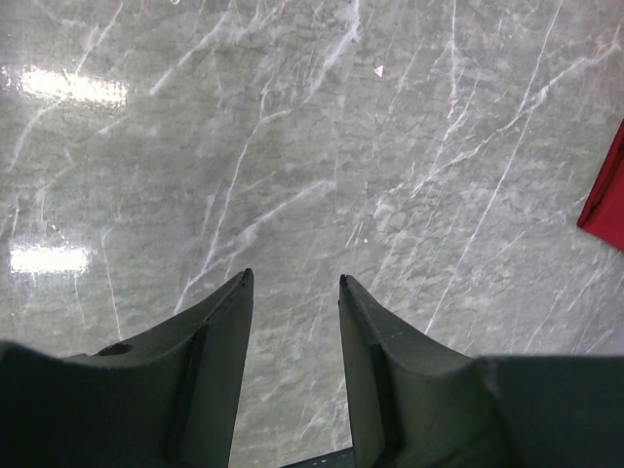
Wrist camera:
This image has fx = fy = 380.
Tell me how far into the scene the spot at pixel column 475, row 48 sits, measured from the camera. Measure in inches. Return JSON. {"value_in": 15.1}
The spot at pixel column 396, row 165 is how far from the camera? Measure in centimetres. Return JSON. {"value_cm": 37.7}
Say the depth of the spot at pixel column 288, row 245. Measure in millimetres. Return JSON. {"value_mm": 348}
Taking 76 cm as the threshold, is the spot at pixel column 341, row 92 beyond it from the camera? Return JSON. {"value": false}
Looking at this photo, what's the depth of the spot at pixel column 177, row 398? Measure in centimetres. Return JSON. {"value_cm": 6.9}
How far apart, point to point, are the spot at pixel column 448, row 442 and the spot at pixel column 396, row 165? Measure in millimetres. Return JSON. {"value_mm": 354}
